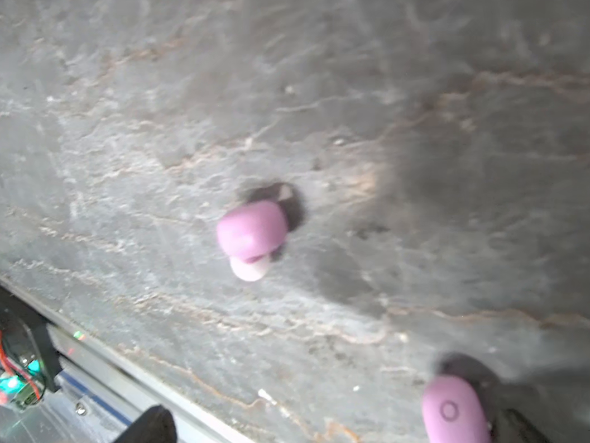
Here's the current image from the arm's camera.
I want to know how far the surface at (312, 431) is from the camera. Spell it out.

Six inches

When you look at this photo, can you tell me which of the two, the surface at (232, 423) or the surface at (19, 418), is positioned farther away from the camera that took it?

The surface at (19, 418)

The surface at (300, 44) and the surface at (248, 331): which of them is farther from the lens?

The surface at (248, 331)

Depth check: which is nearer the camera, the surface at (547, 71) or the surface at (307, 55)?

The surface at (547, 71)

